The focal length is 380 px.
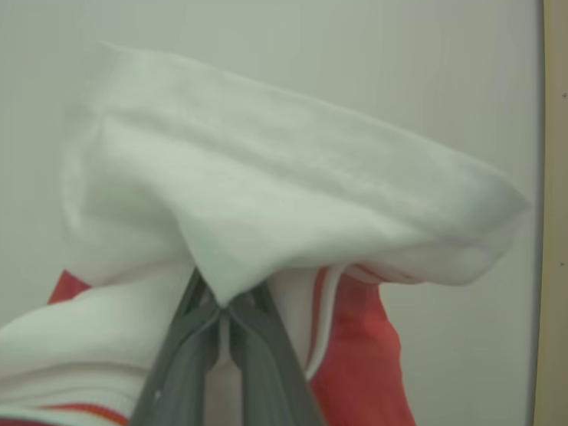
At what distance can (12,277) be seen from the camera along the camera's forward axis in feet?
1.351

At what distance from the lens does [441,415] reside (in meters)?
0.896

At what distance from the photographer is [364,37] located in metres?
0.655

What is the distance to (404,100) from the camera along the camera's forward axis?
2.342 ft

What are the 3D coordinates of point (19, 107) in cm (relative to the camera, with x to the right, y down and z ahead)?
(-32.7, -13.5, 42.2)

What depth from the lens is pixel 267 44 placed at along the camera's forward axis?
552 millimetres

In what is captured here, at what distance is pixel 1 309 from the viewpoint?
0.399 m

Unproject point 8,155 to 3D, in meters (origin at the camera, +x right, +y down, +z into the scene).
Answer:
(-0.345, -0.076, 0.419)

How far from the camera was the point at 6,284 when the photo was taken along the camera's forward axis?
0.407 m

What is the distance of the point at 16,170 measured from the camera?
0.424 meters

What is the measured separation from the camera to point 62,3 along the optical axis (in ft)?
1.266
